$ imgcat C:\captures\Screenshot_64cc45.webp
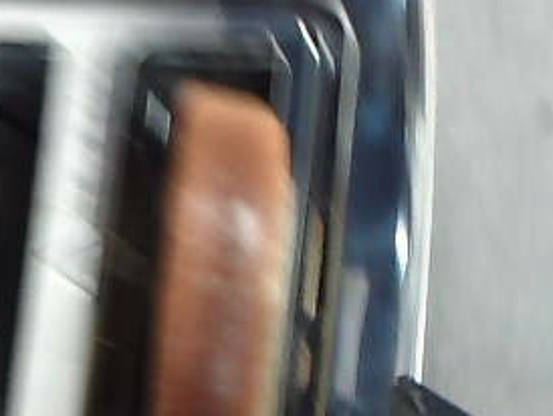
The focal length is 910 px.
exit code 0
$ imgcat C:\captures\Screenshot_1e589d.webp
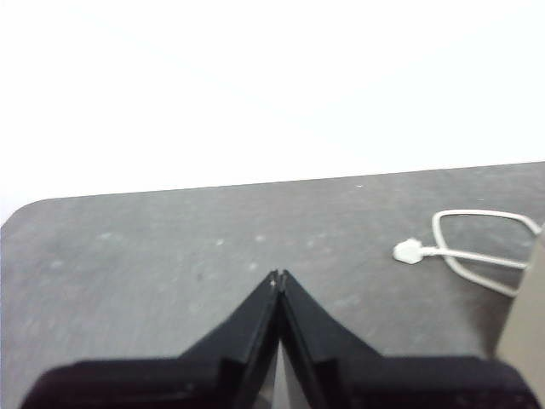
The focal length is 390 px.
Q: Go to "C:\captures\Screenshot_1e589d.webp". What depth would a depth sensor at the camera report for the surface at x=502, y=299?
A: 49.9 centimetres
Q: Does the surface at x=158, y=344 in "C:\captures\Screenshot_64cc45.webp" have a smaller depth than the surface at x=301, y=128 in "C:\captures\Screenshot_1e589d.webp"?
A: Yes
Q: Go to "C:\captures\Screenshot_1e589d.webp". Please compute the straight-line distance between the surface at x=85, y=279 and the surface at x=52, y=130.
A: 30.2 centimetres
